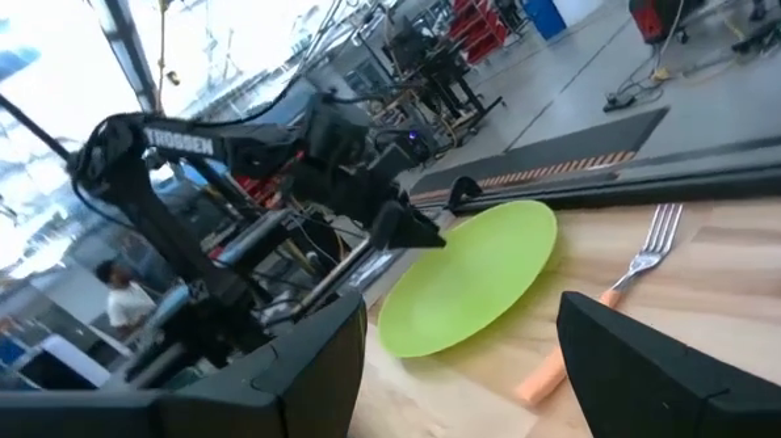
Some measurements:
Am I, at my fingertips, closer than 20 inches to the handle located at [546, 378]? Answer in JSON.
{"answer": true}
